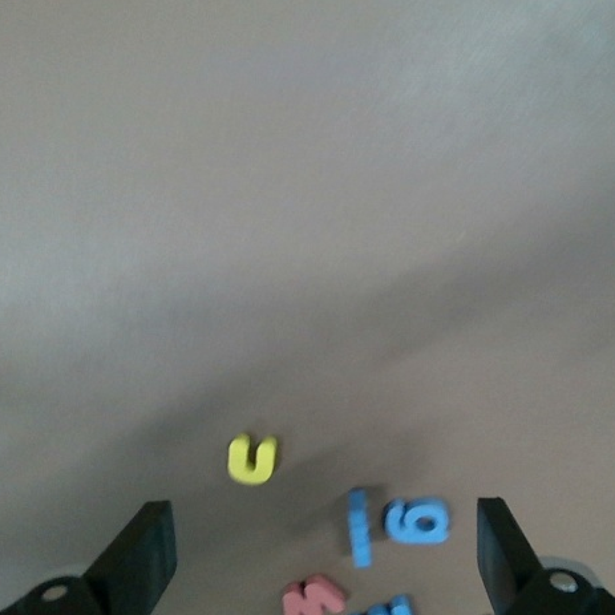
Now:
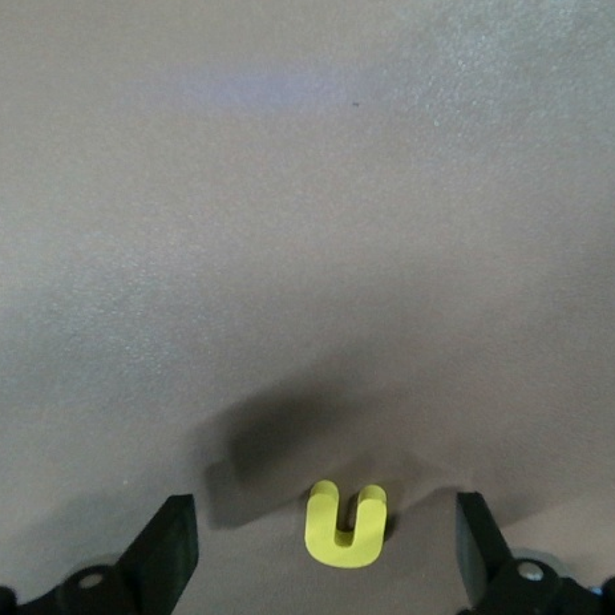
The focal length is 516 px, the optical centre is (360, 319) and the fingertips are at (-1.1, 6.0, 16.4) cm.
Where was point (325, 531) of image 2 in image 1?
[240, 462]
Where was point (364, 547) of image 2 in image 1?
[262, 471]
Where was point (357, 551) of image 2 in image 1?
[259, 473]
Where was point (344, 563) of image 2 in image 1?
[251, 481]
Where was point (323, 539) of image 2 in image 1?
[239, 468]
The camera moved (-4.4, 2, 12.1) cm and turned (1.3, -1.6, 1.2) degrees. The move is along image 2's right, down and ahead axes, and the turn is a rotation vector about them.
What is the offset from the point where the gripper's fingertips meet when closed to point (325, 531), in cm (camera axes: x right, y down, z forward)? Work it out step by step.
Same point in image 1: (240, 462)
Lens distortion: small
Without the rotation = (240, 462) rotated by (-1.3, 1.6, -1.2) degrees = (257, 476)
Parallax in x = 257 - 325 = -68 px
Pixels from centre = 257 - 360 = -103 px
Depth = (focal length · move right - pixels from centre · move ahead) / parallax = (516 · (-4.4) - (-103) · 12.1) / (-68) = (-2270.4 - (-1246.3)) / (-68) = -1024.1 / (-68) = 15.1 cm
Right of the camera = (x - centre x) · depth / focal length = (325 - 360) · 15.1 / 516 = -1.0 cm
Down from the camera = (y - centre y) · depth / focal length = (531 - 319) · 15.1 / 516 = 6.2 cm
From the fingertips = (right, down, depth) - fingertips = (-1.0, 6.2, 15.1) - (-1.1, 6.0, 16.4) = (0.1, 0.2, -1.3) cm
Between the fingers? yes
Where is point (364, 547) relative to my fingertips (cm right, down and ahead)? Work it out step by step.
Same point in image 1: (262, 471)
Lens distortion: small
Without the rotation = (262, 471) rotated by (-1.3, 1.6, -1.2) degrees = (280, 485)
Parallax in x = 280 - 364 = -84 px
Pixels from centre = 280 - 360 = -80 px
Depth = (focal length · move right - pixels from centre · move ahead) / parallax = (516 · (-4.4) - (-80) · 12.1) / (-84) = (-2270.4 - (-968)) / (-84) = -1302.4 / (-84) = 15.5 cm
Right of the camera = (x - centre x) · depth / focal length = (364 - 360) · 15.5 / 516 = 0.1 cm
Down from the camera = (y - centre y) · depth / focal length = (547 - 319) · 15.5 / 516 = 6.8 cm
From the fingertips = (right, down, depth) - fingertips = (0.1, 6.8, 15.5) - (-1.1, 6.0, 16.4) = (1.2, 0.8, -0.9) cm
Between the fingers? yes
